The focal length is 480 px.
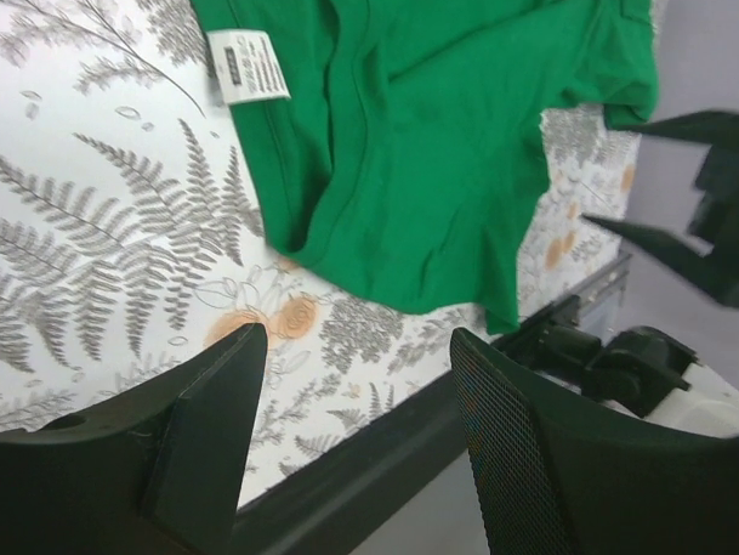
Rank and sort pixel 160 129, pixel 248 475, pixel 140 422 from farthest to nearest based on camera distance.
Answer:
pixel 248 475 > pixel 160 129 > pixel 140 422

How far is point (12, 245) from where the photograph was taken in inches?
6.90

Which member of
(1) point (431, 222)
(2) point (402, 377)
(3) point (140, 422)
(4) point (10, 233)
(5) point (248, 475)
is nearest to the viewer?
(3) point (140, 422)

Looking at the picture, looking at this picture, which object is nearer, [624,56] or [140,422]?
[140,422]

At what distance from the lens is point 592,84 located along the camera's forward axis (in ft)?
1.503

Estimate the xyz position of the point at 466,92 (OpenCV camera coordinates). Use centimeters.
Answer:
(6.8, -13.0, 33.5)

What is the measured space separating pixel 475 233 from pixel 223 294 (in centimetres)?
23.2

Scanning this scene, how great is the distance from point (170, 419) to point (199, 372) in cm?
2.5

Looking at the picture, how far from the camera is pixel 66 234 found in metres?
0.187

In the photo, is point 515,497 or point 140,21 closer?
point 515,497

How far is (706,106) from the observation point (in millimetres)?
626

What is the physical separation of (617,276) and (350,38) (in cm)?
64.8

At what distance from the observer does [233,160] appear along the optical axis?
232mm

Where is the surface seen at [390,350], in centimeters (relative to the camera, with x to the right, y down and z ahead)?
(1.6, 5.6, 36.8)

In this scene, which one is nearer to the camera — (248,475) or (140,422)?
(140,422)

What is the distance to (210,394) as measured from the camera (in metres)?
0.095

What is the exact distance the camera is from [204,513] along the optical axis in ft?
0.306

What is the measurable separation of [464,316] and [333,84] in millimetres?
254

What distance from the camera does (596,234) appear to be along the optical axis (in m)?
0.632

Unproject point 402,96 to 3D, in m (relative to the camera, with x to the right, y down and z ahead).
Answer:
(0.020, -0.110, 0.289)

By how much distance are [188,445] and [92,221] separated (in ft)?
0.480

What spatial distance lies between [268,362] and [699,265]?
0.998 feet

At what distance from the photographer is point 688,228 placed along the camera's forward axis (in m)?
0.389
